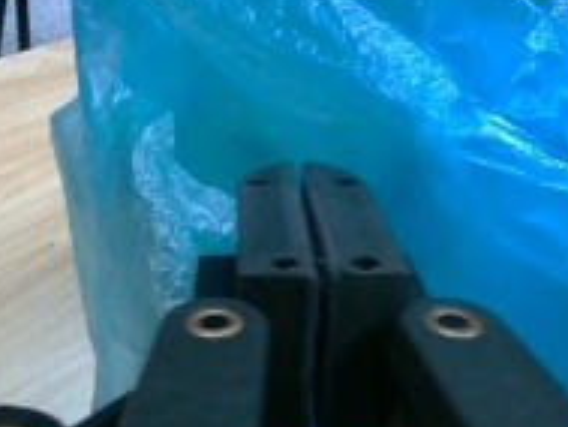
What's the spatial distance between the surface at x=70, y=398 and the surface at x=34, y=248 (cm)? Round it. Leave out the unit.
10
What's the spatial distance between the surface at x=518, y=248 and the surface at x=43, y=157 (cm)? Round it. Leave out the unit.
38
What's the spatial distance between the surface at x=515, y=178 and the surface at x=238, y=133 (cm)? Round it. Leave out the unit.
6
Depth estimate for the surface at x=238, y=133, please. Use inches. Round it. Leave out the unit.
5
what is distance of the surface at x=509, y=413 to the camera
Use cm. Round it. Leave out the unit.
6
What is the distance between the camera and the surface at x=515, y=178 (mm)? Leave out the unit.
115
